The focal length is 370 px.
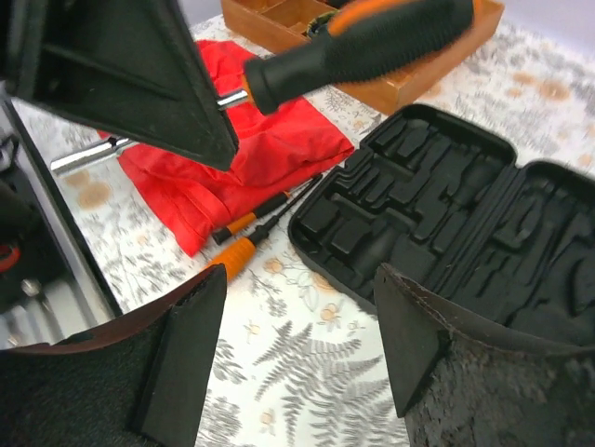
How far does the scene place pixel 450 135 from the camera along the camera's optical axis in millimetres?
432

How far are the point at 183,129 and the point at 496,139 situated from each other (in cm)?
36.8

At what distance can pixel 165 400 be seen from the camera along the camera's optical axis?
8.5 cm

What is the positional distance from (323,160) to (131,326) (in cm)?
35.4

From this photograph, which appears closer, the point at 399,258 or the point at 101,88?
the point at 101,88

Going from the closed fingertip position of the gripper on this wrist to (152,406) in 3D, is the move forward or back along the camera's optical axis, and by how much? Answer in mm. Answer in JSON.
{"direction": "back", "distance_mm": 71}

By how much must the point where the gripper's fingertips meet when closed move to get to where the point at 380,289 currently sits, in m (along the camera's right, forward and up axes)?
(0.031, -0.011, -0.005)

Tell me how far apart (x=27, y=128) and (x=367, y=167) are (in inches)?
18.25

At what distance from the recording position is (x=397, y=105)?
1.499 feet

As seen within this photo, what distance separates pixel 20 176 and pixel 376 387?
466 mm

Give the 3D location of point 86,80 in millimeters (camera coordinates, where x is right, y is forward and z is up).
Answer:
(-86, 144, 59)

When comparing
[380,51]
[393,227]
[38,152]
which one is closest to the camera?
[380,51]

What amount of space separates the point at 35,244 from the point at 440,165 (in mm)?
441

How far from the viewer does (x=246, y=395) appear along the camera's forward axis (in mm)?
299

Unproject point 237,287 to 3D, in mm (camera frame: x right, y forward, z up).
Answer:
(-61, 352, -57)

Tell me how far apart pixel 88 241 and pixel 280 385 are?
255 millimetres

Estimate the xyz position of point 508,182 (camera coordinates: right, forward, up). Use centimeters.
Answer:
(21.3, 37.1, 4.6)

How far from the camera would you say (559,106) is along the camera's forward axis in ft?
1.55

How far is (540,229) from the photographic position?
355mm

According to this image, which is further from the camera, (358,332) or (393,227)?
(393,227)

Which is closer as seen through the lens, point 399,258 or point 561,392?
point 561,392

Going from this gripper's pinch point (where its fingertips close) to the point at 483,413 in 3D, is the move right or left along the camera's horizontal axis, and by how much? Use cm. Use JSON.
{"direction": "right", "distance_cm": 3.2}

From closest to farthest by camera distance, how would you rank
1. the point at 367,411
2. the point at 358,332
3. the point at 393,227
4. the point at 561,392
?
1. the point at 561,392
2. the point at 367,411
3. the point at 358,332
4. the point at 393,227

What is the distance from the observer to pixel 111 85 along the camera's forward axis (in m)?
0.15

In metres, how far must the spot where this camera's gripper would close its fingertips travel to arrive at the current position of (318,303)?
0.20

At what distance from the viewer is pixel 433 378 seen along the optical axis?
0.274ft

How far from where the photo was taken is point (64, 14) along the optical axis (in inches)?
5.07
